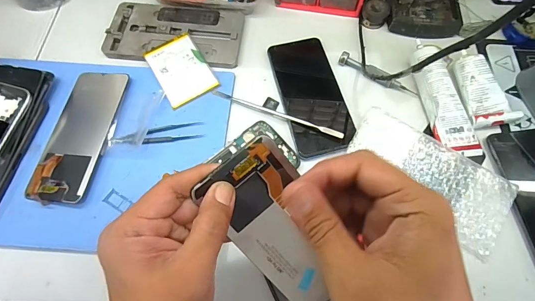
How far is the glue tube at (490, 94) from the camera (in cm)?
41.0
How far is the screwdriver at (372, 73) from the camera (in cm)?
42.8
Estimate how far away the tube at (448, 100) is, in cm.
40.5
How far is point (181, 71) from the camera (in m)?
0.413
